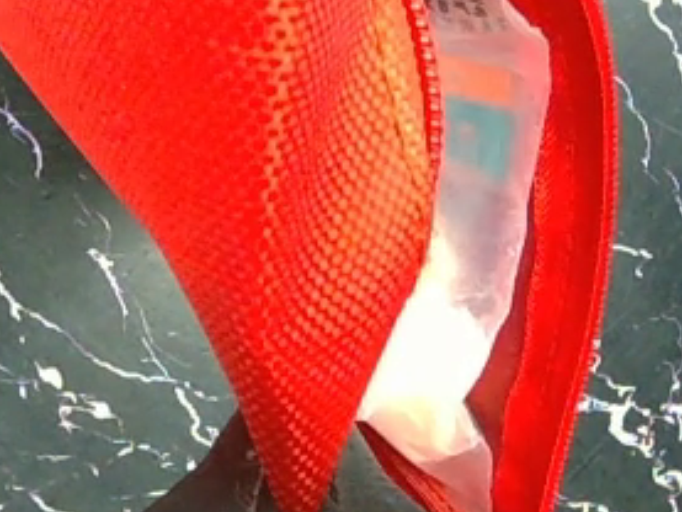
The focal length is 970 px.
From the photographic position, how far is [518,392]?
187 millimetres

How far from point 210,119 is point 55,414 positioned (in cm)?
27.9

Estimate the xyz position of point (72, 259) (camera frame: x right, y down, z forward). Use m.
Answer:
(-0.092, 0.001, 0.329)

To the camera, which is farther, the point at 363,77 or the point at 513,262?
the point at 513,262

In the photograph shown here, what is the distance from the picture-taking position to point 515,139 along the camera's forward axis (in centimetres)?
16.5

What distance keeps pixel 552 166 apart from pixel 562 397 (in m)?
0.045

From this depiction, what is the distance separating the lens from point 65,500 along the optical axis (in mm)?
351

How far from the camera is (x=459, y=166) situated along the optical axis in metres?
0.168

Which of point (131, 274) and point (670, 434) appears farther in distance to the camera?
point (670, 434)

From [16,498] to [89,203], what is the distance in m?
0.112

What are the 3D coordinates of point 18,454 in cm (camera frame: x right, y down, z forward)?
(-11.6, 7.1, 34.0)

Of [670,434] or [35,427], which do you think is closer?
[35,427]

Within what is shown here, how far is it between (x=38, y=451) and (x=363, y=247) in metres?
0.282

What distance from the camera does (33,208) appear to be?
32.0 cm

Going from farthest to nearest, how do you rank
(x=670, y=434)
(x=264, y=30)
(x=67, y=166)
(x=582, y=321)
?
1. (x=670, y=434)
2. (x=67, y=166)
3. (x=582, y=321)
4. (x=264, y=30)

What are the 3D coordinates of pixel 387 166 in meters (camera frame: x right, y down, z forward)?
(0.004, -0.008, 0.092)

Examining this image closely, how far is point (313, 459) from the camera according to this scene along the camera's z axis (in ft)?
0.326

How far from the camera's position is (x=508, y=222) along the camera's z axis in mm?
173

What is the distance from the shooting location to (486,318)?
0.182m

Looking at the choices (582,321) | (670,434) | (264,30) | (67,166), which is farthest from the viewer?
(670,434)

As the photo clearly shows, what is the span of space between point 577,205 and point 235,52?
9.9 centimetres

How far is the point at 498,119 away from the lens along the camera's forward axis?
163 mm

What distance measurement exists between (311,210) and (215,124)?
0.012 meters
